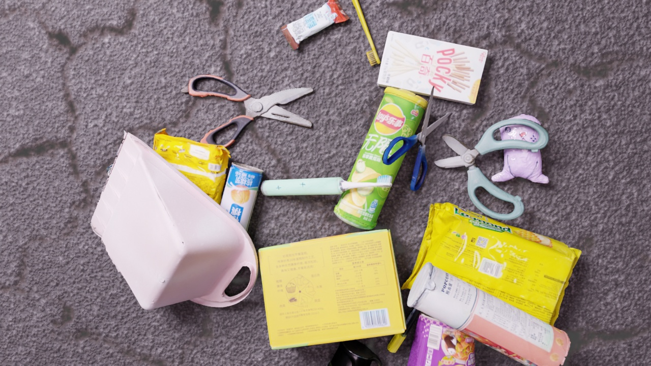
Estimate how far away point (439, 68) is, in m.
0.721
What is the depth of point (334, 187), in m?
0.703
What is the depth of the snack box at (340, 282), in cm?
73.5
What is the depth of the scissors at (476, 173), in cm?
71.4
